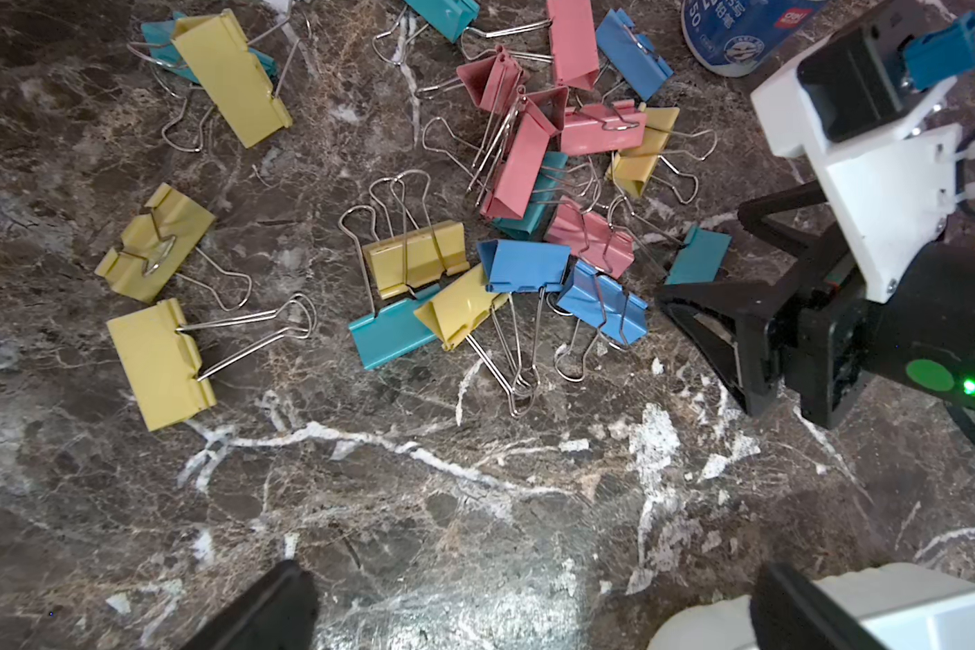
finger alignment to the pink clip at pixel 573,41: 0.024 m to the right; 0.102 m up
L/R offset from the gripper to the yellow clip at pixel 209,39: 0.139 m to the left
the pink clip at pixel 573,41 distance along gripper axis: 0.254 m
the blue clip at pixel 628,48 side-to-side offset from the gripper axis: 0.059 m to the right
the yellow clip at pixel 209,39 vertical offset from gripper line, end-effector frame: 0.100 m up
